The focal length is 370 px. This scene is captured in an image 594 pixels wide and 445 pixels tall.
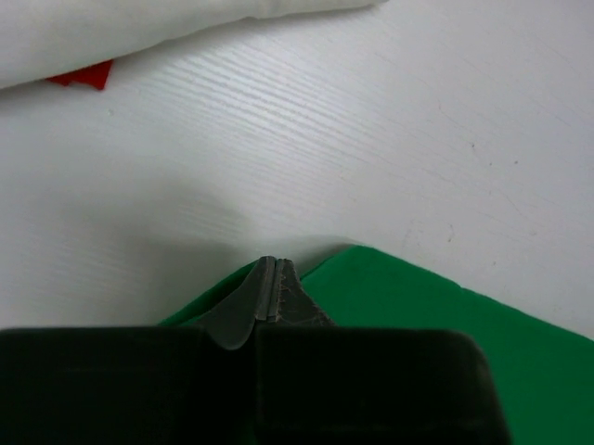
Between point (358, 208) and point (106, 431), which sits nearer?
point (106, 431)

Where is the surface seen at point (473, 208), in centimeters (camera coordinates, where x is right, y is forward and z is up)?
(11.8, 23.2, 1.1)

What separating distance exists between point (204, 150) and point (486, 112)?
170mm

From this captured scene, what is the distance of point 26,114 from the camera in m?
0.158

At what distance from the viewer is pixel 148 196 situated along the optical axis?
178 mm

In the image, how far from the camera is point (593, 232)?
265mm

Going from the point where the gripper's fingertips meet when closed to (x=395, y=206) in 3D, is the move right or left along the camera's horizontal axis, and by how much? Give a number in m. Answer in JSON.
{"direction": "right", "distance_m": 0.068}

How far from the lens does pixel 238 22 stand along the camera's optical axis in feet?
0.568

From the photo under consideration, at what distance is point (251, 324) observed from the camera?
0.266 feet

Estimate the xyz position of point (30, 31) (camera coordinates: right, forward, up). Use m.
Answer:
(-0.086, 0.120, 0.065)

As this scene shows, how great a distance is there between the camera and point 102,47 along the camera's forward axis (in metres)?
0.133

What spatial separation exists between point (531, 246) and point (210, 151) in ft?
0.741

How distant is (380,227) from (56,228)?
170 mm

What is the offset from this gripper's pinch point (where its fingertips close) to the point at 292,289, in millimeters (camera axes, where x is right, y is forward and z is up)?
(6, -43, -2)

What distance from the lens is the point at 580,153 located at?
0.247 m

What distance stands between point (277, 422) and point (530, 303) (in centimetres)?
29.6

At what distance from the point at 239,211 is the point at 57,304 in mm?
100

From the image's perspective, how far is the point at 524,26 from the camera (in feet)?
0.705

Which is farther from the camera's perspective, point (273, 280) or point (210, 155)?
point (210, 155)

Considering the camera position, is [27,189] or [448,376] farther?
[27,189]

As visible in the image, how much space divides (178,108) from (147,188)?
0.042 metres

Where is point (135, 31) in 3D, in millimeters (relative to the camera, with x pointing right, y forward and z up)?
(-57, 133, 72)

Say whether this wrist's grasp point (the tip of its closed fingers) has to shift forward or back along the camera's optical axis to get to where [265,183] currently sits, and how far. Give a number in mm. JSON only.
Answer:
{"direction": "forward", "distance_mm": 43}

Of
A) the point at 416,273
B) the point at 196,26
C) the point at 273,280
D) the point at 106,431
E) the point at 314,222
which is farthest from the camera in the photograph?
the point at 416,273

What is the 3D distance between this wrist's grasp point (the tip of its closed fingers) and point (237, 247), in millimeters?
52

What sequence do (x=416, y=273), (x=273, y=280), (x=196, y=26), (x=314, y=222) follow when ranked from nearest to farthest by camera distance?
1. (x=273, y=280)
2. (x=196, y=26)
3. (x=314, y=222)
4. (x=416, y=273)

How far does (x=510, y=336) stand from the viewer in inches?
10.34
